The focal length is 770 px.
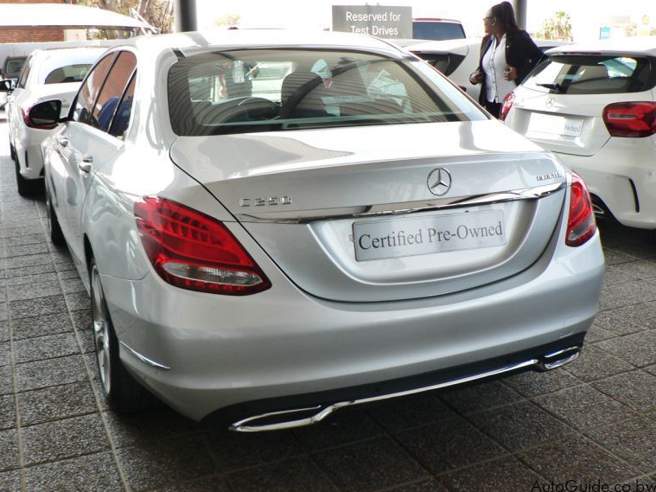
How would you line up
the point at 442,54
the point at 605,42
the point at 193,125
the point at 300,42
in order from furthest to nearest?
1. the point at 442,54
2. the point at 605,42
3. the point at 300,42
4. the point at 193,125

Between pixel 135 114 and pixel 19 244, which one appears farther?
pixel 19 244

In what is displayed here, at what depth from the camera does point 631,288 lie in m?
4.56

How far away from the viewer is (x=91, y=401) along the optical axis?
3221 millimetres

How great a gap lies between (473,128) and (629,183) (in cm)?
261

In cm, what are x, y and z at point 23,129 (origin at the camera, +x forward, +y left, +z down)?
(753, 300, -115)

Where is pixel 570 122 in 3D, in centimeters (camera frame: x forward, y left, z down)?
(538, -170, -87)

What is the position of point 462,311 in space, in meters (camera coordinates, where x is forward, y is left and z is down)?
(2.36, -0.42, 0.20)

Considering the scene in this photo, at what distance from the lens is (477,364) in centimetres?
244

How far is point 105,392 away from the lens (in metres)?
3.16

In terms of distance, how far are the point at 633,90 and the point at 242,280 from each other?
3795mm

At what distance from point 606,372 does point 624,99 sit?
234 centimetres

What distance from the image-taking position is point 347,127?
9.17ft

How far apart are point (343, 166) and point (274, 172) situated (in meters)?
0.21

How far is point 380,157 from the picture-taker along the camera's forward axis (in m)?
2.37

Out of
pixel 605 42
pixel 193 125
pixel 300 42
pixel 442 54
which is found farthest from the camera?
pixel 442 54

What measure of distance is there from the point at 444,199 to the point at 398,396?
62cm

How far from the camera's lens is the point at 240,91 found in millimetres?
3035

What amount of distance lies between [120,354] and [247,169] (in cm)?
83

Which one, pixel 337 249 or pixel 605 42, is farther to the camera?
pixel 605 42

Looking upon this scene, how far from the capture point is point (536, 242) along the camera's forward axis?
251cm

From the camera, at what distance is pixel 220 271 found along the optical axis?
221 cm
